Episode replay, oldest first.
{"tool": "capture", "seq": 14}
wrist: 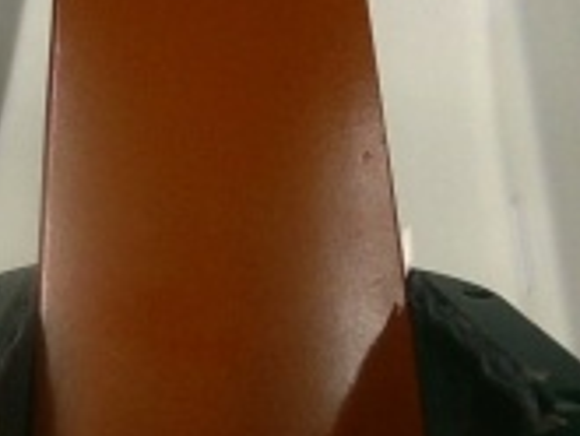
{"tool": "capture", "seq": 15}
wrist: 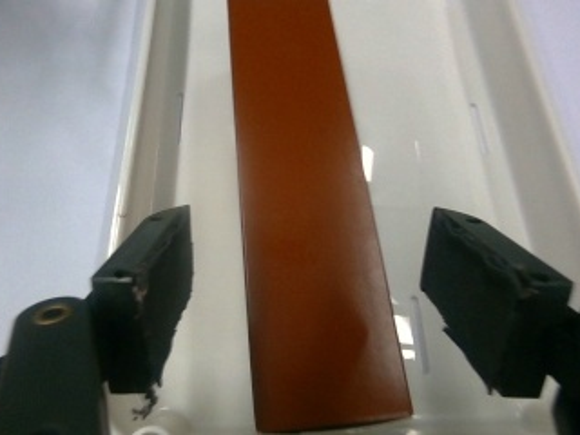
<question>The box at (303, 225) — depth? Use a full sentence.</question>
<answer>The image puts the box at (303, 225) at a depth of 14.0 centimeters.</answer>
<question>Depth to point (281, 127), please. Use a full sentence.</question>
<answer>Point (281, 127) is at a depth of 15.5 centimeters.</answer>
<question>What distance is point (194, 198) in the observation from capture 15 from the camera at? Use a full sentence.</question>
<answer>Point (194, 198) in the observation from capture 15 lies at roughly 20.0 centimeters from the camera.</answer>
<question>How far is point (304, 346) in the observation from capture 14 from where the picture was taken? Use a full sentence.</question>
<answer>Looking through the camera, point (304, 346) in the observation from capture 14 is about 8.3 centimeters away.</answer>
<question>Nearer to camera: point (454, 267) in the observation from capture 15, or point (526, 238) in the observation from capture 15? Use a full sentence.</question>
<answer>Comparing point (454, 267) in the observation from capture 15 with point (526, 238) in the observation from capture 15, the nearer to the camera is point (454, 267) in the observation from capture 15.</answer>
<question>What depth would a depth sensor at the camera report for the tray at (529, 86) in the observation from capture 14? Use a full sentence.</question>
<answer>The image puts the tray at (529, 86) in the observation from capture 14 at a depth of 29.6 centimeters.</answer>
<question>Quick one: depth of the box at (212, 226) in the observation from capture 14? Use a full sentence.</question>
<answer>The z-distance from the camera to the box at (212, 226) in the observation from capture 14 is 8.6 centimeters.</answer>
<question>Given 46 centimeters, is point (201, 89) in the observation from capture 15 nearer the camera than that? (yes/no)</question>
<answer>yes</answer>
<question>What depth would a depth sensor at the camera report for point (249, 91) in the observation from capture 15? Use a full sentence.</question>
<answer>Looking through the camera, point (249, 91) in the observation from capture 15 is about 16.1 centimeters away.</answer>
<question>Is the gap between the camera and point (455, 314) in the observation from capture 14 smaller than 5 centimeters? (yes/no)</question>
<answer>no</answer>
